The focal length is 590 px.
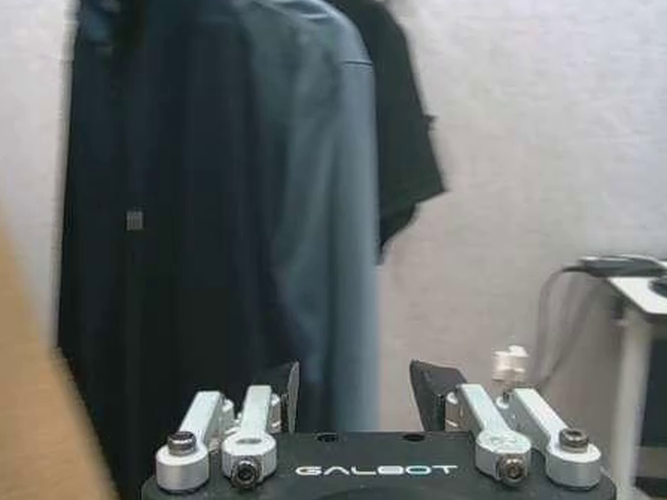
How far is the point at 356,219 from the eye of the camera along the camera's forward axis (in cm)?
47.9

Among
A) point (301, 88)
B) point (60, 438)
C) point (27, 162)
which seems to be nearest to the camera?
point (60, 438)

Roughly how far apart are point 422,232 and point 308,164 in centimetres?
125.4

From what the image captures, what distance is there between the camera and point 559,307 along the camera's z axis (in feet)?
5.538

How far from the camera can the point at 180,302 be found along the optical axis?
0.380 meters

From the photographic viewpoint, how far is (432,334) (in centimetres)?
177.4

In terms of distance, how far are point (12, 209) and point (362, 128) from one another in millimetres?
1791

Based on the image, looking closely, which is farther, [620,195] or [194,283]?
[620,195]

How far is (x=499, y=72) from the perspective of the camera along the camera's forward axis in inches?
62.79

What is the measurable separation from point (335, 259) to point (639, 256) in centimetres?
141.1

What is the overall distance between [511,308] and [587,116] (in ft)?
1.887

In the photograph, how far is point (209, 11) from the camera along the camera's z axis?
1.168 feet

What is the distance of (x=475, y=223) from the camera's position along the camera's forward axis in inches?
66.45

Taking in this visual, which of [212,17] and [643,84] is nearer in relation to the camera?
[212,17]

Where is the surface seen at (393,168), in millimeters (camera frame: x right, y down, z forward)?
(53, -72, 518)

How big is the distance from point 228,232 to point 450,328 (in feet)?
4.818

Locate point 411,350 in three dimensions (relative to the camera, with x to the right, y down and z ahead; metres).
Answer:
(0.237, 0.305, 1.785)

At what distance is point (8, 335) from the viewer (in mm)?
188

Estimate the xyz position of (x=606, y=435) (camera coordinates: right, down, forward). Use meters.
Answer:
(0.804, 0.545, 1.724)

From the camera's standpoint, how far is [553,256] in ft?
5.487

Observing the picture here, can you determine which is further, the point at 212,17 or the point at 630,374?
the point at 630,374

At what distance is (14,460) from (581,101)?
5.462 feet

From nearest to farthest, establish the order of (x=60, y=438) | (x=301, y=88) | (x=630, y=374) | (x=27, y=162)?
(x=60, y=438) < (x=301, y=88) < (x=630, y=374) < (x=27, y=162)
